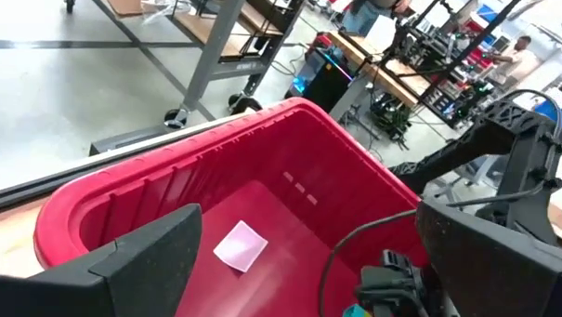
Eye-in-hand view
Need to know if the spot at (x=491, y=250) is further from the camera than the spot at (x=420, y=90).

no

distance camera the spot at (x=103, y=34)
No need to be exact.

7ft

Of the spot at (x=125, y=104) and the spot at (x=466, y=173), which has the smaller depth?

the spot at (x=125, y=104)

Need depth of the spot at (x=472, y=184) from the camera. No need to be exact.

9ft

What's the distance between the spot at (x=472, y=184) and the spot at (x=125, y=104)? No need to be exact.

10ft

